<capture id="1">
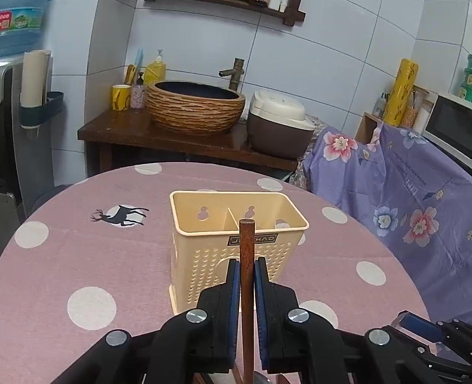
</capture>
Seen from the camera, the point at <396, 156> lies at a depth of 100.4 cm.
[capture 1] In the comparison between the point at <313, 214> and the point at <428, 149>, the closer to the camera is the point at <313, 214>.
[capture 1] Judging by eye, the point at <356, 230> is 58.4 cm from the camera.
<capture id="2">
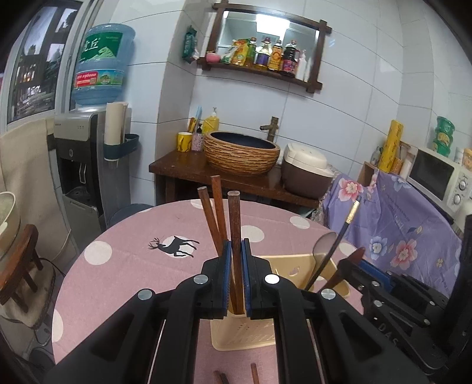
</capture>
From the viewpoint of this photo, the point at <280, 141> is 110.7 cm away.
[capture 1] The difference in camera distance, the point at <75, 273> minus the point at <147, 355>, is 25.0 cm.
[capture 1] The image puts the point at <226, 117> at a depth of 88.8 cm.
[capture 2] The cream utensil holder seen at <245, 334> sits 15.8 cm from the camera.
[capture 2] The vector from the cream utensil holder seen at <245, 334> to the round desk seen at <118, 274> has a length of 26.1 cm.
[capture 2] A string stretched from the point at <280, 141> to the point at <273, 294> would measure 114.6 cm.
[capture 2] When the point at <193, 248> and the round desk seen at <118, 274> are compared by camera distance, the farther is the point at <193, 248>.
